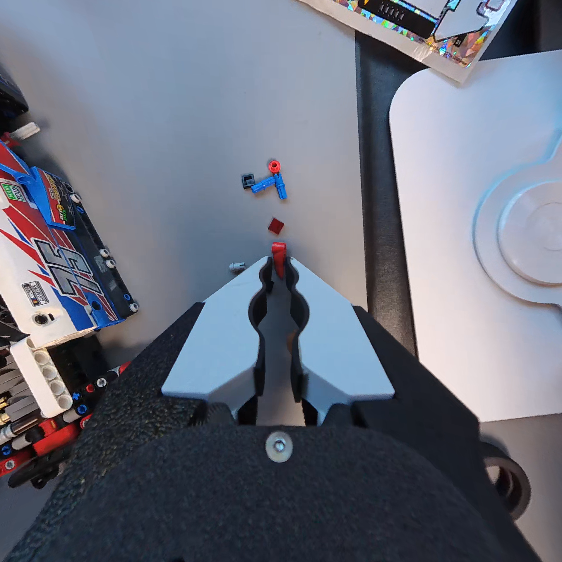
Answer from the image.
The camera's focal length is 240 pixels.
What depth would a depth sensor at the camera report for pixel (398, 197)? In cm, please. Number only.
15.1
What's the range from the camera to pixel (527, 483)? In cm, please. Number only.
13.9
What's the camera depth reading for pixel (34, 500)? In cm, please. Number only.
15.7
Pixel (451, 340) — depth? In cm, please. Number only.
15.0
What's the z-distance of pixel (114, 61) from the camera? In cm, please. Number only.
15.5
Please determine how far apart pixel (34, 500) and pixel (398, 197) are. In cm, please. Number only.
31.2
